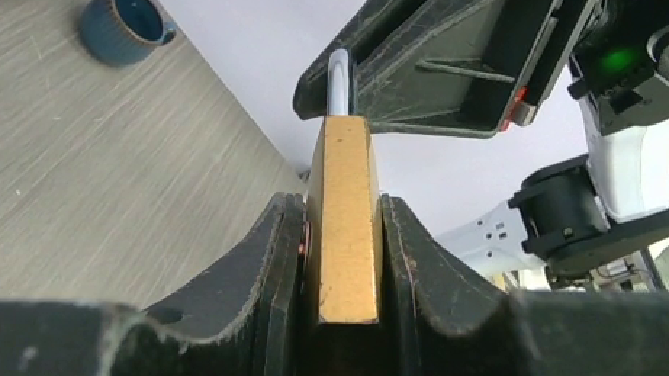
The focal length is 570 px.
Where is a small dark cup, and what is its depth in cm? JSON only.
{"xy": [122, 25], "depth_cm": 62.2}
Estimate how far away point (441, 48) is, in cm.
19.5
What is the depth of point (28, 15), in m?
0.597
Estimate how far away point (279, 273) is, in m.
0.096
